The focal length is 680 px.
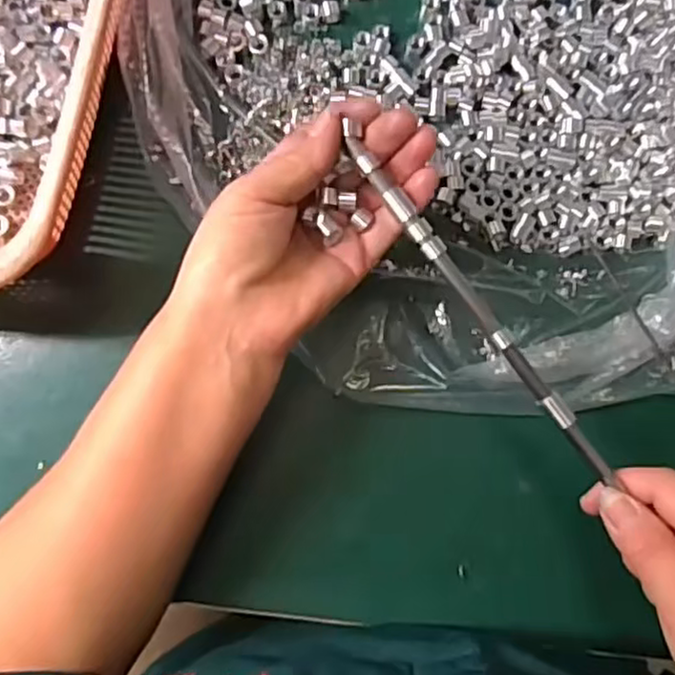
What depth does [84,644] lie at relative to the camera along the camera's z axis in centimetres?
31.4

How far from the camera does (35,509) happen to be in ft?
1.06

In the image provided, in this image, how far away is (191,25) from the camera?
15.69 inches

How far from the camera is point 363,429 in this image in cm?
38.5

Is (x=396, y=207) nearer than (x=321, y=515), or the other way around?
(x=396, y=207)

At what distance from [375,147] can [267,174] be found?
56 millimetres

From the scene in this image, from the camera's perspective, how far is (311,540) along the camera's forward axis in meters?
0.38

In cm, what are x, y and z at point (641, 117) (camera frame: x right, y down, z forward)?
(18.9, -13.6, 39.8)

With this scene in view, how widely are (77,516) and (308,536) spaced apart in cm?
12.4

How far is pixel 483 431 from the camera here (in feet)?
1.26

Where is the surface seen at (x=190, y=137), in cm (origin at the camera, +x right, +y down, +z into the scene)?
(-8.1, -11.5, 38.3)

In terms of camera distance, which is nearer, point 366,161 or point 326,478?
point 366,161

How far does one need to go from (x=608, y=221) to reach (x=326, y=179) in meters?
0.18

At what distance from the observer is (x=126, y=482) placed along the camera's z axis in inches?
12.14

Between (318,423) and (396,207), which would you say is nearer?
(396,207)

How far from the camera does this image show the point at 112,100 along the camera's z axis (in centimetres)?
39.7

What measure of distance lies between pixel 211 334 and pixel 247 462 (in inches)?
4.02

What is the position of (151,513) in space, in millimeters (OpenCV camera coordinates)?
(-81, 76, 313)

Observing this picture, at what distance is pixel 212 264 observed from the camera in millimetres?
310

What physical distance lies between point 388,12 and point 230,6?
0.10 metres

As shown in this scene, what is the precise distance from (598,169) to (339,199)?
0.17m
